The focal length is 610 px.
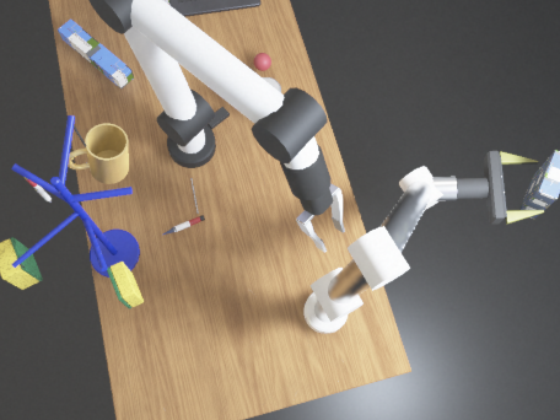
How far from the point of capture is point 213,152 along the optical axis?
54.09 inches

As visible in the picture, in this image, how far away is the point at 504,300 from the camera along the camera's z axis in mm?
2266

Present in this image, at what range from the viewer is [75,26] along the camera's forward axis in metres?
1.441

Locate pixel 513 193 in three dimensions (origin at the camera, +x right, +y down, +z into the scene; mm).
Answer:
(916, -67, 2402)

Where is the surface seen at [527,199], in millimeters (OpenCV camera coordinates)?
(523, -23, 1297)

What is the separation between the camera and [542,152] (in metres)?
2.463

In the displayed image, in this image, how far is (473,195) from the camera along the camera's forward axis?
1.282 meters

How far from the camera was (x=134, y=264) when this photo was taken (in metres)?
1.294

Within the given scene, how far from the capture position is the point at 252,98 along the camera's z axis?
3.069 feet

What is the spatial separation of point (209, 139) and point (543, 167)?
2.343 ft

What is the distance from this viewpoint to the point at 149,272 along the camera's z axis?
1.302 metres

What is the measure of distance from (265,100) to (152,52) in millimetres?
251
